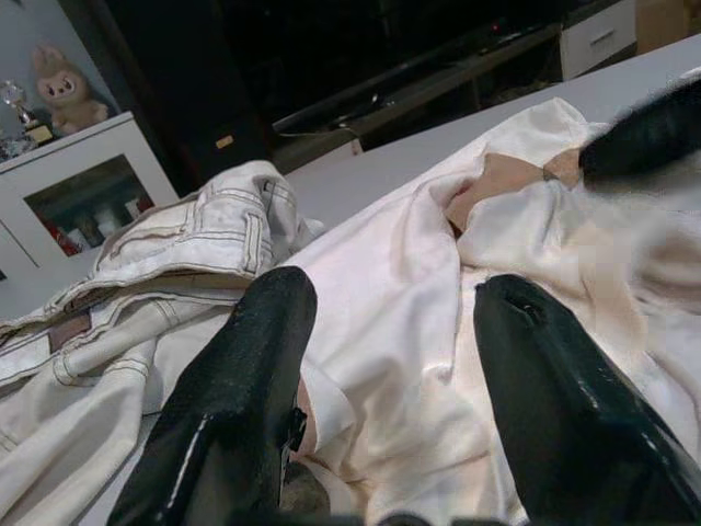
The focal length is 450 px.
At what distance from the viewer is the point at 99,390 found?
0.983ft

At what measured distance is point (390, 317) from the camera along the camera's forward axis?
202 millimetres

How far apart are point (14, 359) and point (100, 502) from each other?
0.165 meters

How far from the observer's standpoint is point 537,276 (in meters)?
0.229

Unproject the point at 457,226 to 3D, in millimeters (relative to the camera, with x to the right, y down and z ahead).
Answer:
(65, -23, 275)

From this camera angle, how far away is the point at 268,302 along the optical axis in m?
0.085

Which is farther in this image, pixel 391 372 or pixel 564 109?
pixel 564 109

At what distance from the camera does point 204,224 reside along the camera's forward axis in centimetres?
34.0

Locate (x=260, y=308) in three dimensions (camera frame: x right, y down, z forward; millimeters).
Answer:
(-17, 8, 82)

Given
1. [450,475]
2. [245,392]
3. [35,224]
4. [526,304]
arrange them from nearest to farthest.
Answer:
[245,392]
[526,304]
[450,475]
[35,224]

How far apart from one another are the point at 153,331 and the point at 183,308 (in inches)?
1.07

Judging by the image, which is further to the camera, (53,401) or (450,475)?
(53,401)

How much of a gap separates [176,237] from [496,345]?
318 mm

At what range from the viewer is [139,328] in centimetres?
33.4

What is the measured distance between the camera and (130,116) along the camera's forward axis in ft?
3.663

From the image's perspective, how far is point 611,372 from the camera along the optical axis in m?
0.065

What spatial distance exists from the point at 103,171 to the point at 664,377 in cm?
125.8

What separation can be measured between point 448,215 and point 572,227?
74mm

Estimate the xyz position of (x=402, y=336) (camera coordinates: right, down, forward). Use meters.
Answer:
(0.022, 0.032, 0.194)

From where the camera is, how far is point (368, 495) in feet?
0.591

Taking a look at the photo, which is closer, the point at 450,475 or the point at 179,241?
the point at 450,475

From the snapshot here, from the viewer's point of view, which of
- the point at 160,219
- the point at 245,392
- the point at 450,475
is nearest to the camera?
the point at 245,392
